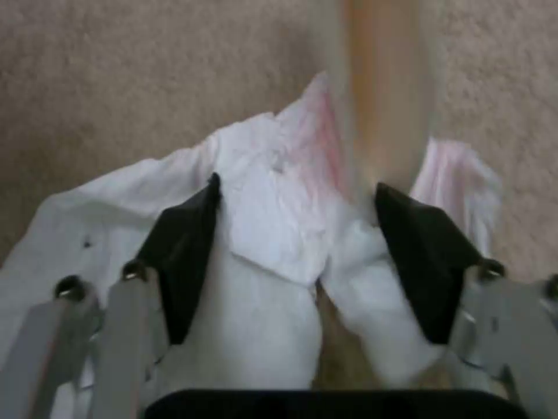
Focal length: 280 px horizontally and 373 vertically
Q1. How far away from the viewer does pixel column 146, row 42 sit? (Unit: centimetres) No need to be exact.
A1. 16 cm

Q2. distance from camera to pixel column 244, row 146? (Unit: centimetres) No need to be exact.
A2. 14 cm

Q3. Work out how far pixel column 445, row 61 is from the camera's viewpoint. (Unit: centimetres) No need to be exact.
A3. 17 cm

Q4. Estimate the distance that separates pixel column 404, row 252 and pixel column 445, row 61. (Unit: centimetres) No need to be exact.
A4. 12 cm

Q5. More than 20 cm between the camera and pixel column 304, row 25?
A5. nope

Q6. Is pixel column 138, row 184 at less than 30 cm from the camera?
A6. yep

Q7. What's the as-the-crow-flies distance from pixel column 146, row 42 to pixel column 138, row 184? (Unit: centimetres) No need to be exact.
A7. 7 cm

